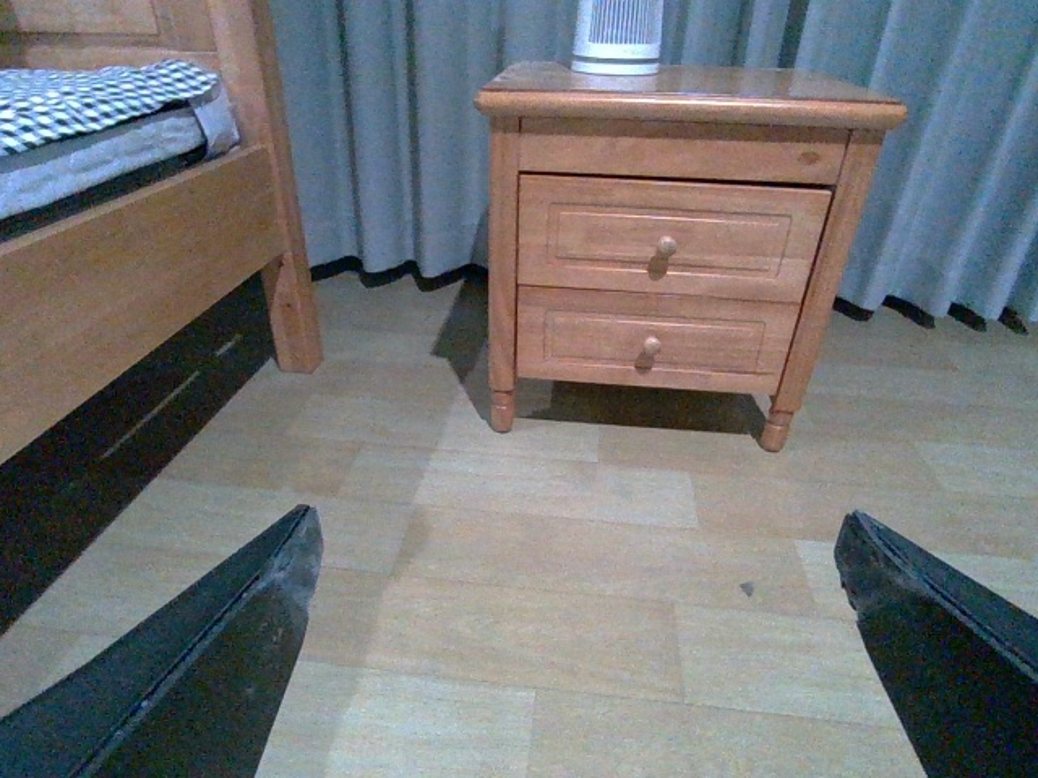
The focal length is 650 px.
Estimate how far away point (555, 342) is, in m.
0.875
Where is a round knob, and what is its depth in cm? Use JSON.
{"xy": [669, 247], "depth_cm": 79.2}
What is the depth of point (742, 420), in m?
1.056
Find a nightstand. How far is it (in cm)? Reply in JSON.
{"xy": [675, 209], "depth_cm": 77.3}
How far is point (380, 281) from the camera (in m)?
1.584
